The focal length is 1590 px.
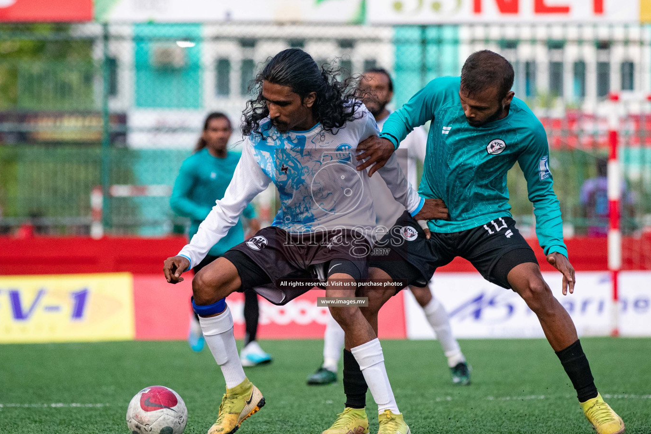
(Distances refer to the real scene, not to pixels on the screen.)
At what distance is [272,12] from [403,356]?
8006 mm

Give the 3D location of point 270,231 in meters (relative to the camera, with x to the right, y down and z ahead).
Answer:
(-0.29, 0.07, 8.26)

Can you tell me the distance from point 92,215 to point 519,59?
702cm

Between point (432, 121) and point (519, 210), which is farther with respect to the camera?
point (519, 210)

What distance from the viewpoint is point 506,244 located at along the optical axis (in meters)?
8.19

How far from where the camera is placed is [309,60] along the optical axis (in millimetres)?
7823

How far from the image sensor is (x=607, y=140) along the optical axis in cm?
2206

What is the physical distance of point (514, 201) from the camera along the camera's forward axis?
926 inches

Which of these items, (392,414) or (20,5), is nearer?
(392,414)

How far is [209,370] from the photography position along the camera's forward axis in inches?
551

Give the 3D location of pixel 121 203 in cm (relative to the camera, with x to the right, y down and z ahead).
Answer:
(-307, -21, 2406)

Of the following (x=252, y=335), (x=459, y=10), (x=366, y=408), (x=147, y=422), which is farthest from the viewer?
(x=459, y=10)

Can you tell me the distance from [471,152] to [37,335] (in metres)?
11.5

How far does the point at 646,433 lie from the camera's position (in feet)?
26.7

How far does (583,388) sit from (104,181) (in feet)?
55.3

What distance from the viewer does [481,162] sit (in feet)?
27.2

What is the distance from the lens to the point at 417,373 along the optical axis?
13.5 meters

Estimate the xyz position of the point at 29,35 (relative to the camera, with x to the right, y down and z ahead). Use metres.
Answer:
(-4.34, -2.66, 23.41)

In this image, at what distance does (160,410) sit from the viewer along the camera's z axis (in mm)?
7670

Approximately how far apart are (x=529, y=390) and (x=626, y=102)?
893cm

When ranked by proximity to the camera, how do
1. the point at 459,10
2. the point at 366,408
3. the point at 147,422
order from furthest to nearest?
1. the point at 459,10
2. the point at 366,408
3. the point at 147,422

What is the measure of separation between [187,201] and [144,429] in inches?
277

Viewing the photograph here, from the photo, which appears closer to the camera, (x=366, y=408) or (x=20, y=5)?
(x=366, y=408)
